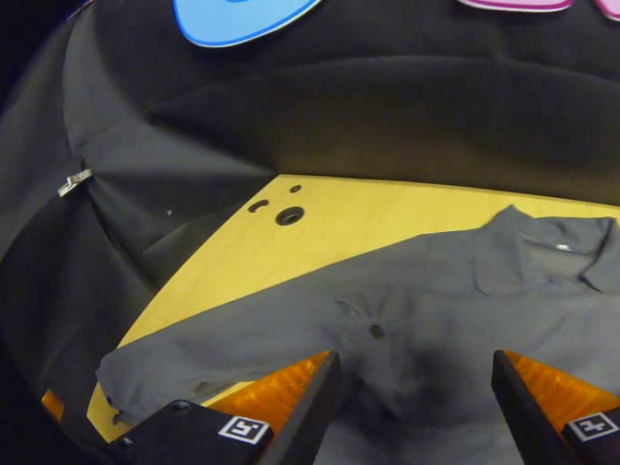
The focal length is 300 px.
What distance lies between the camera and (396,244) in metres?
0.39

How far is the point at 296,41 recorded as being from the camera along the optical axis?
329 millimetres

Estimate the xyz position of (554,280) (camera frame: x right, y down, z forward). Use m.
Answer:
(0.280, 0.068, 0.255)

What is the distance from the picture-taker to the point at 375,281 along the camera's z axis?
0.35m

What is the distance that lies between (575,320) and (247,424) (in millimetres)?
324

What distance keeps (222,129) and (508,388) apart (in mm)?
658

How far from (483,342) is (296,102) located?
46.3 cm

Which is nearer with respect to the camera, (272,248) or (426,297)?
(426,297)

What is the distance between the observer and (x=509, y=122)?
289 mm

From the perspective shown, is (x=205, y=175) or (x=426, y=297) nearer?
(x=426, y=297)

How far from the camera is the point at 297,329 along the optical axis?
336mm

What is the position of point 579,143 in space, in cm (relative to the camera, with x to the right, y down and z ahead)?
(33.6, -14.1, 24.9)

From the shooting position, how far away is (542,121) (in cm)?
25.8

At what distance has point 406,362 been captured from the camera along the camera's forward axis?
25.2 centimetres

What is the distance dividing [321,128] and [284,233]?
21.3cm

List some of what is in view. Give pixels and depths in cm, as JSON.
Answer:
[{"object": "wooden table", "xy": [371, 215], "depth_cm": 47.8}, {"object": "grey button shirt", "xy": [556, 308], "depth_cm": 22.7}]

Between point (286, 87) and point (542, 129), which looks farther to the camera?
point (286, 87)

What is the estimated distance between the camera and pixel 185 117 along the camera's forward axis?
0.58m
